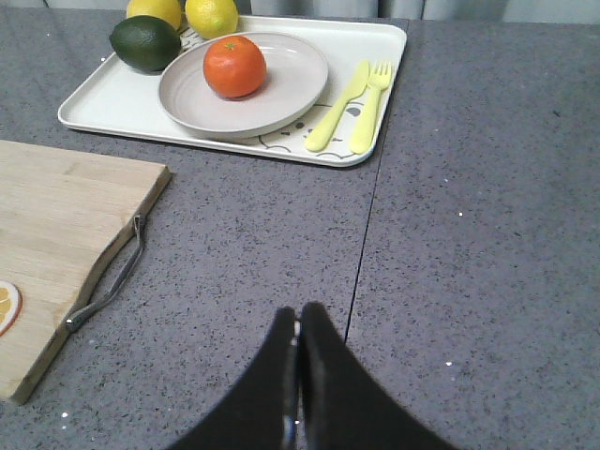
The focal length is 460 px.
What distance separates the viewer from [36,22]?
73.7 cm

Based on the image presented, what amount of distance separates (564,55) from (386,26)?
214 mm

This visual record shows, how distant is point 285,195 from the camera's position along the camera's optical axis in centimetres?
44.3

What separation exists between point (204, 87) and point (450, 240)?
349 mm

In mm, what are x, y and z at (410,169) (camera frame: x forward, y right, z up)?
(450, 110, 44)

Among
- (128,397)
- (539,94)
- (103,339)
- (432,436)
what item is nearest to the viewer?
(432,436)

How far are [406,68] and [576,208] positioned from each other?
257 millimetres

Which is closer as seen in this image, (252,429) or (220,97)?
(252,429)

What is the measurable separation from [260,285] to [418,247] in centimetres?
13.7

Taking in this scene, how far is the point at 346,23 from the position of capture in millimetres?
618

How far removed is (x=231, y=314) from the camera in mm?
365

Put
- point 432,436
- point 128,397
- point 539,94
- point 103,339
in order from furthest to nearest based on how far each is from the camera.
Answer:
point 539,94
point 103,339
point 128,397
point 432,436

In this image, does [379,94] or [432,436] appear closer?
[432,436]

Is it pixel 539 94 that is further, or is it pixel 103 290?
pixel 539 94

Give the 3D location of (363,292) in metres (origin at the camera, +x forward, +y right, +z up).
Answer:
(0.367, 0.053, -0.062)

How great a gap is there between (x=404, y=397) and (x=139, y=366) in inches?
7.58

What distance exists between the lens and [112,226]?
0.416 meters

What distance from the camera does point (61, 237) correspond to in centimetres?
41.5

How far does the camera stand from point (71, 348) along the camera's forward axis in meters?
0.359

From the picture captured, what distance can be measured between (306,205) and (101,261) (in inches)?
7.29

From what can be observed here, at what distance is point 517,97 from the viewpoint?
0.506 meters

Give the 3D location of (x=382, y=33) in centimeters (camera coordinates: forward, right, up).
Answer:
(60.6, 11.2, 23.6)

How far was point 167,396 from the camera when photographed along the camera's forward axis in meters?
0.329
